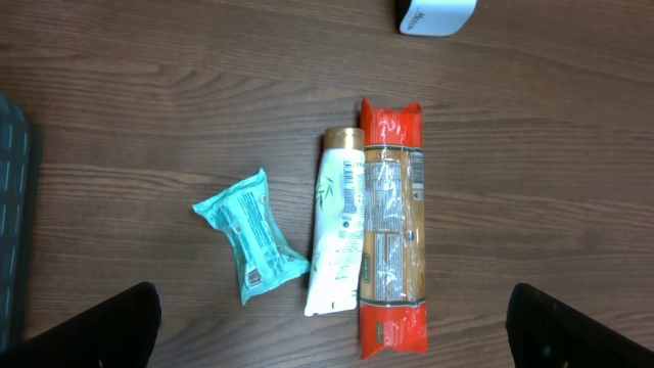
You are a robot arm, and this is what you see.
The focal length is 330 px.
- Is the green packet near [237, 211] still farther away than 38 cm along the line the tool tip is pointing? Reply YES or NO.
- NO.
- Please check if the fingers are aligned to the gold cap within 2 cm. Reply YES or NO.
- NO.
- Estimate the left/right move needed to align the gripper with the white tube near [341, 178]. Answer in cm.
- Looks like 1.5 cm right.
- so is the green packet left of the tool tip or what
Reply YES or NO.
- YES.
- Give the along-axis distance from the fingertip plane to the white tube near [341, 178]. Answer in cm.
- Still 26.7 cm.
